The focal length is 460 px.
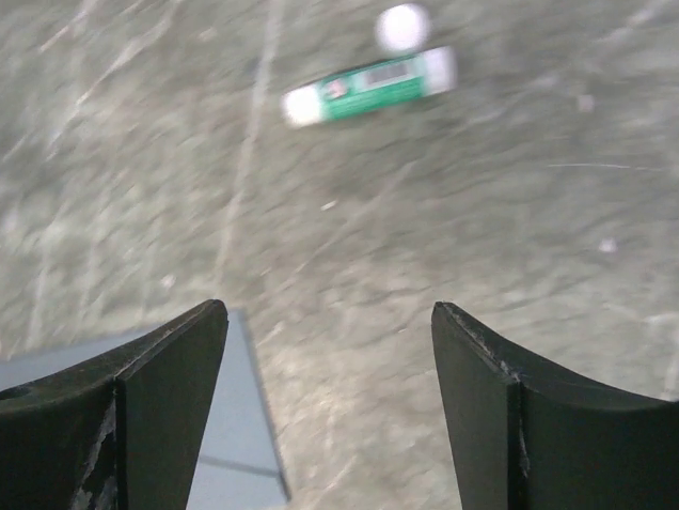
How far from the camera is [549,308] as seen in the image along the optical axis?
22.3 centimetres

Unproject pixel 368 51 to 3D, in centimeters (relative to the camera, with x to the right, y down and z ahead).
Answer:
(1.4, -10.0, 22.6)

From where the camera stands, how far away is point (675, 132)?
0.207 meters

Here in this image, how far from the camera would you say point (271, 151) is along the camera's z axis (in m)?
0.238

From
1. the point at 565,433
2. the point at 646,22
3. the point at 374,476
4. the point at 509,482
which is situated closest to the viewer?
the point at 565,433

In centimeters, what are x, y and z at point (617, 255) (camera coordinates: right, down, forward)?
(13.2, 0.0, 21.6)

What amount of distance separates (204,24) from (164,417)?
0.209 m

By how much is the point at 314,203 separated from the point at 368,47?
0.081m

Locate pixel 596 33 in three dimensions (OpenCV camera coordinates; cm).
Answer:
(11.8, -10.2, 20.9)

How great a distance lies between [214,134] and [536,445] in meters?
0.218

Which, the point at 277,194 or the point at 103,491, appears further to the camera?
the point at 277,194

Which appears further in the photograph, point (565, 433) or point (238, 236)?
point (238, 236)

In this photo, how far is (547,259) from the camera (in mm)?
221

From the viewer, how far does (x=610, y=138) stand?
8.34 inches

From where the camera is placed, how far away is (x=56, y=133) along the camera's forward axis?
10.14 inches

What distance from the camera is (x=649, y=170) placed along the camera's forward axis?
8.28 inches

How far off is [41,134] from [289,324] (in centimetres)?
17.5

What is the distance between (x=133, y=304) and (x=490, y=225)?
196 mm

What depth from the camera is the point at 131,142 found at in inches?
9.87

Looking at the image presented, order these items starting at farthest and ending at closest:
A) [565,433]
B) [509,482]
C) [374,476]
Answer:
[374,476]
[509,482]
[565,433]

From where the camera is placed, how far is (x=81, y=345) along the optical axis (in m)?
0.266

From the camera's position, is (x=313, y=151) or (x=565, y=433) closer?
(x=565, y=433)

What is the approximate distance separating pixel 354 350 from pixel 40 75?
0.229 m
